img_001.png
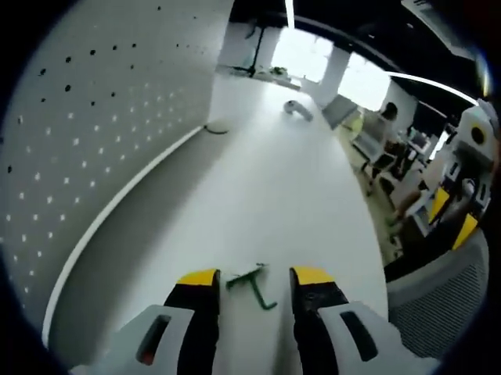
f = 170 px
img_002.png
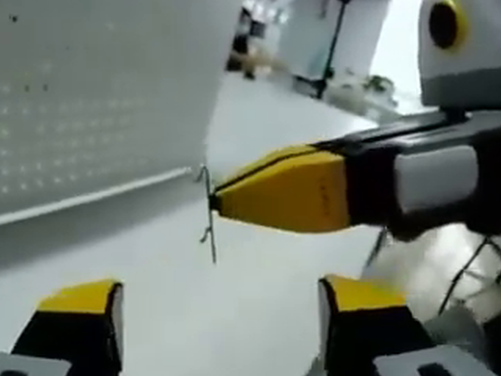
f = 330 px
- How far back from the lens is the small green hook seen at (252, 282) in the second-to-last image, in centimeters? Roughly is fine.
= 14
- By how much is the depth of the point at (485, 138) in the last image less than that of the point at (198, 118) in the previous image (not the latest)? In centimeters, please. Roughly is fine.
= 22
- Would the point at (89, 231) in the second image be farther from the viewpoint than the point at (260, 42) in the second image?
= No.
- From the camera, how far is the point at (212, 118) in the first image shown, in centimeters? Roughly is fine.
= 39
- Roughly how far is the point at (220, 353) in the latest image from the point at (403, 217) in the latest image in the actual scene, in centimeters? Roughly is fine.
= 27
